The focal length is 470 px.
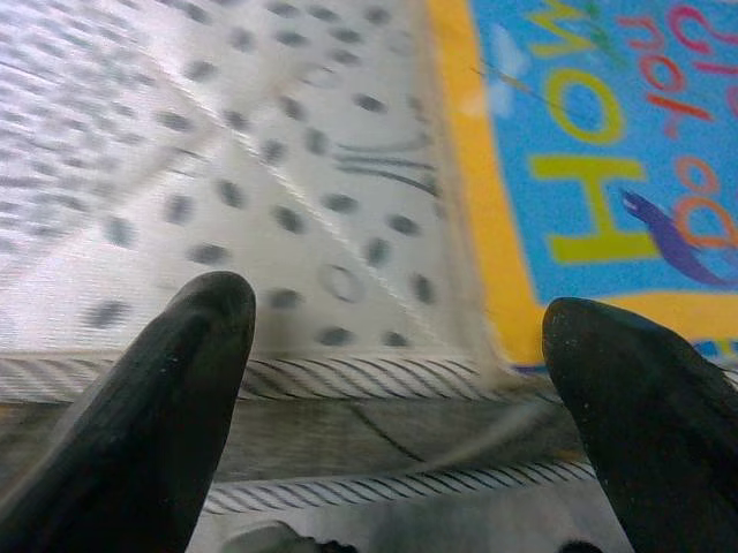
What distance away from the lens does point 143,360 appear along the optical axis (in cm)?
6.5

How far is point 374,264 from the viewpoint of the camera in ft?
0.412

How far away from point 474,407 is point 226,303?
7.0 centimetres

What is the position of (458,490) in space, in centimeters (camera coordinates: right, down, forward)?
(2.6, 6.5, 14.1)

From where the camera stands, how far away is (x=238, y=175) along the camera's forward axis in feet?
0.418

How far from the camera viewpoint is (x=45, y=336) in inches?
4.17

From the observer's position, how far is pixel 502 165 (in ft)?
0.452

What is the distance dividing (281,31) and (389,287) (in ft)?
0.291

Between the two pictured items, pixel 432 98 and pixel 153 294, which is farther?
pixel 432 98

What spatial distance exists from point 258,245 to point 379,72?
0.070 metres

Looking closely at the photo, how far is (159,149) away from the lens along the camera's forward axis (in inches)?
4.96

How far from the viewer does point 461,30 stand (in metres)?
0.152

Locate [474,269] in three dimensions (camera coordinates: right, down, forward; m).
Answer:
(0.028, -0.002, 0.127)

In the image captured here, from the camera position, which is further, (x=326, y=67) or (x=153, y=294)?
(x=326, y=67)

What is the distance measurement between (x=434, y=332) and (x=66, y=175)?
103 millimetres

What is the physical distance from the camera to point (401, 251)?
128mm

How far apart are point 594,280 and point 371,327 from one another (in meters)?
0.064

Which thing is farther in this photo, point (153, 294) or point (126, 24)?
point (126, 24)

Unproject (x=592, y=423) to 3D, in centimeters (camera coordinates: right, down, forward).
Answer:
(4.0, 2.7, 8.5)

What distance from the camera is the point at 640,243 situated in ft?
0.448

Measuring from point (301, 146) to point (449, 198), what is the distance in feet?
0.147
